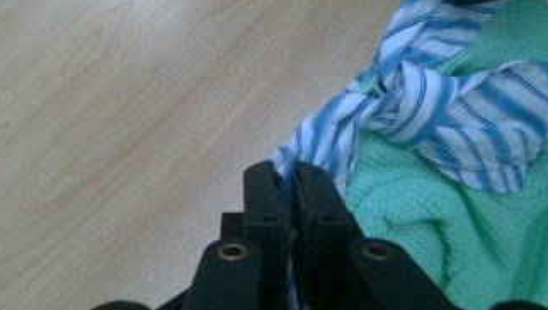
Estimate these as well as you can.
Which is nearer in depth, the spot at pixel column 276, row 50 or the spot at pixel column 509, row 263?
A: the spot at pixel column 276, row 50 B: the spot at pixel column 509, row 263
B
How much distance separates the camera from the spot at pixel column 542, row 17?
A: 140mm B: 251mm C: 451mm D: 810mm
A
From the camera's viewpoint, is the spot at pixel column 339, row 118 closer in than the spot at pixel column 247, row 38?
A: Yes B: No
A
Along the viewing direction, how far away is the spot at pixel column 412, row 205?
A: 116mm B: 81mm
A
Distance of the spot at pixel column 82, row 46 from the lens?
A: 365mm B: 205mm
B
